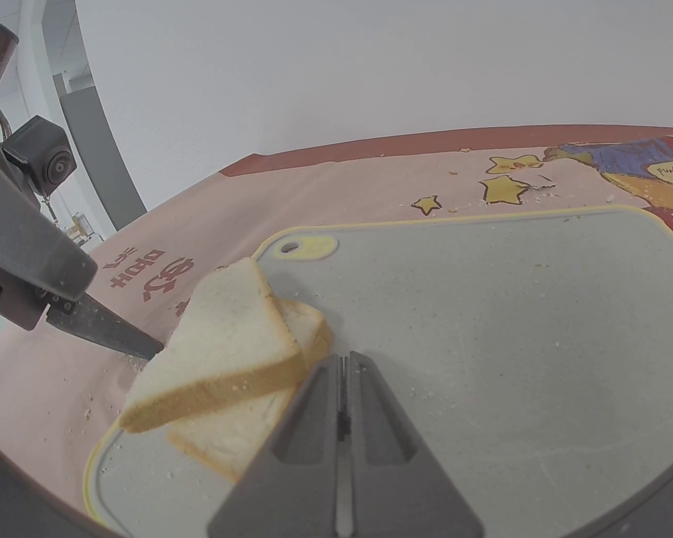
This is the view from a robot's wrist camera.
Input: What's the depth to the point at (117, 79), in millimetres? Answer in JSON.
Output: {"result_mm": 559}
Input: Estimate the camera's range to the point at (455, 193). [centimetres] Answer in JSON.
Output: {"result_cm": 18.5}
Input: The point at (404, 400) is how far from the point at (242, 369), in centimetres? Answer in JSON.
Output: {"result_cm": 5.1}
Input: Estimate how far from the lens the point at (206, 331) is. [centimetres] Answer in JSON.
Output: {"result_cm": 9.3}
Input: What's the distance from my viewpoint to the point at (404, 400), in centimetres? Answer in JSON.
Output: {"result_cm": 8.3}
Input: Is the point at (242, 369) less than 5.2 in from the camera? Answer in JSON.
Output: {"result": true}
